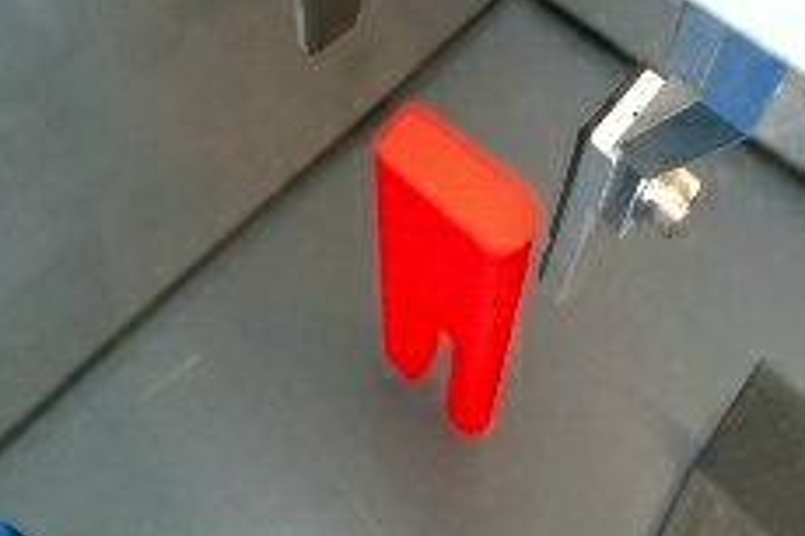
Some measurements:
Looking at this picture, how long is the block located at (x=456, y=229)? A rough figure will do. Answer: approx. 10 centimetres
